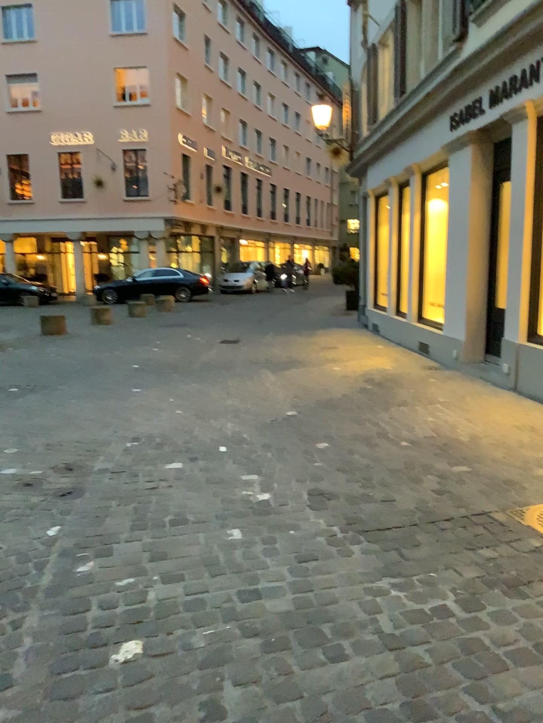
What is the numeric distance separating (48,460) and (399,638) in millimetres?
2851

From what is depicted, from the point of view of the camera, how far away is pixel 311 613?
2232mm

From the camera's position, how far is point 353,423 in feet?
15.8

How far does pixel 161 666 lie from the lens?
1970 mm

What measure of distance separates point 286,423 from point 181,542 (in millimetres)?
2177

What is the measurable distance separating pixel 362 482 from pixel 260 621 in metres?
1.49

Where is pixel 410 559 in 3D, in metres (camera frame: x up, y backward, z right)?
(-0.90, -2.61, 0.61)

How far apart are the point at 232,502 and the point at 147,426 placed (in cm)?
179

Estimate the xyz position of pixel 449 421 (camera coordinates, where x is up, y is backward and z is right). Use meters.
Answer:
(-0.53, -4.75, 1.42)

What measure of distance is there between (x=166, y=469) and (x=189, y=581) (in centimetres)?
148

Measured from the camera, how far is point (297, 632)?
2119 mm

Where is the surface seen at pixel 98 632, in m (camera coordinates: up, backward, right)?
(-1.01, -2.15, -0.62)

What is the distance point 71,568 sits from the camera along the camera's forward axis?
8.63ft

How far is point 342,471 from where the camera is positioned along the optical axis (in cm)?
376

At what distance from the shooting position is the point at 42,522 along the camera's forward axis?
3107 millimetres

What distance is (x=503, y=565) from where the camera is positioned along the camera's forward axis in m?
2.52

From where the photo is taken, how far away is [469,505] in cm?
314
